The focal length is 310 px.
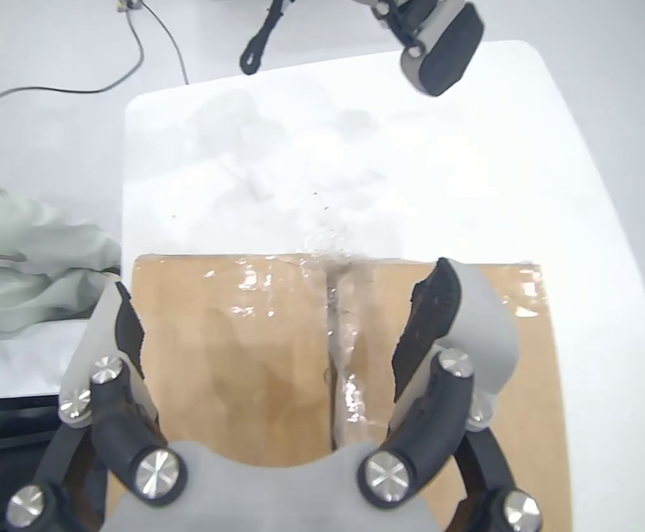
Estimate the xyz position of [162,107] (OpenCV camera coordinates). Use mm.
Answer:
(-222, -220, 387)

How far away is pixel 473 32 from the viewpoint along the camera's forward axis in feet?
0.683

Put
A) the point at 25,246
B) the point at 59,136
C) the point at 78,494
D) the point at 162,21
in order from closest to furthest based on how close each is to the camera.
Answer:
the point at 78,494
the point at 25,246
the point at 59,136
the point at 162,21

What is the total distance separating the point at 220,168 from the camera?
1.211 ft

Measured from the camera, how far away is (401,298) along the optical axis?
0.177 meters

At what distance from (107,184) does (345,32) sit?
109.3 cm

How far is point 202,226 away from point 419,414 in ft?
1.096

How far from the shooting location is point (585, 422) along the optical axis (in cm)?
32.1

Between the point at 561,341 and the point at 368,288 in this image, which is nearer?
the point at 368,288

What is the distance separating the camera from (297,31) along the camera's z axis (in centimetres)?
118.4

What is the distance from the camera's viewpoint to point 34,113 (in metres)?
0.970

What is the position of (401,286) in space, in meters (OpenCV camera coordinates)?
(0.044, 0.012, 0.179)

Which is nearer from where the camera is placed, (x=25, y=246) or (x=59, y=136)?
(x=25, y=246)

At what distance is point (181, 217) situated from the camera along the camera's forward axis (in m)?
0.348

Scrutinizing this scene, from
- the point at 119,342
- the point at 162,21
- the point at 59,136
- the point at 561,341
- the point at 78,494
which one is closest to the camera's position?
the point at 78,494

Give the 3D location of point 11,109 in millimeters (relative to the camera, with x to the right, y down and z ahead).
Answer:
(-1208, -616, 965)

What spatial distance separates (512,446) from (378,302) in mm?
100

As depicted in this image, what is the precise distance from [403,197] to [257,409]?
301 mm

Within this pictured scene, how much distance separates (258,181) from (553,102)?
42.2 cm

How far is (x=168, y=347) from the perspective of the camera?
0.156 meters

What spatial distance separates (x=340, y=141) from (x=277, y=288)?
28.4 centimetres

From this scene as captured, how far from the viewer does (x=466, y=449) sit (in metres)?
0.079

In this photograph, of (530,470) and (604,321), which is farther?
(604,321)
